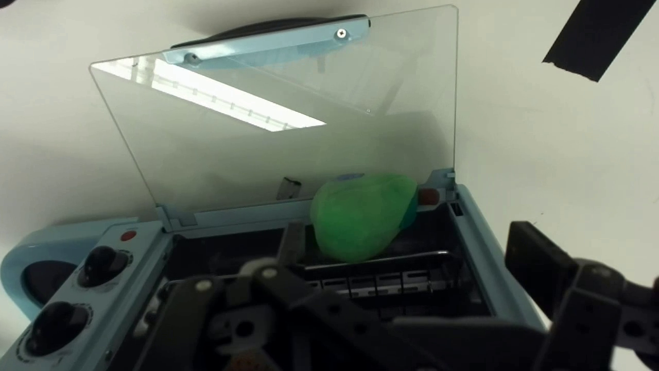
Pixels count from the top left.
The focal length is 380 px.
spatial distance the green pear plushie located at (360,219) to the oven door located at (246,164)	5 inches.
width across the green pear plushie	3 inches.
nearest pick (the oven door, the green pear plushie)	The green pear plushie.
